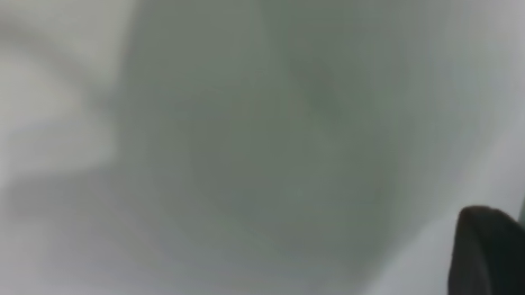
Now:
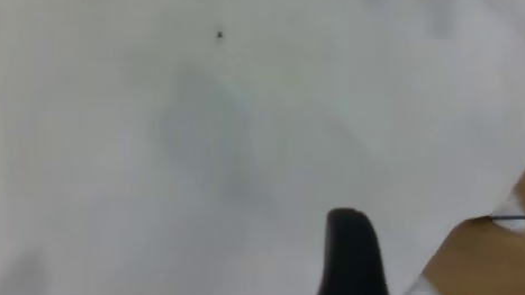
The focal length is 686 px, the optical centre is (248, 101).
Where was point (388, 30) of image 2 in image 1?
out of view
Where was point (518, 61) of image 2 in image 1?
out of view
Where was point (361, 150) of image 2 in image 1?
out of view
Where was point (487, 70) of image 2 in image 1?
out of view
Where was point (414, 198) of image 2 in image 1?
out of view
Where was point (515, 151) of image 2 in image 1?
out of view
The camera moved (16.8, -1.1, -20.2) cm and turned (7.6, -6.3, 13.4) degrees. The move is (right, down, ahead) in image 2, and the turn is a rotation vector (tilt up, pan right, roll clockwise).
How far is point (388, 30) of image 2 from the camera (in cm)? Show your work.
In image 1: out of view, so can't triangulate
Depth by eye ≈ 56.8 cm
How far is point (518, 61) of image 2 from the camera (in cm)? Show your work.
In image 1: out of view, so can't triangulate
Depth by eye ≈ 64.5 cm
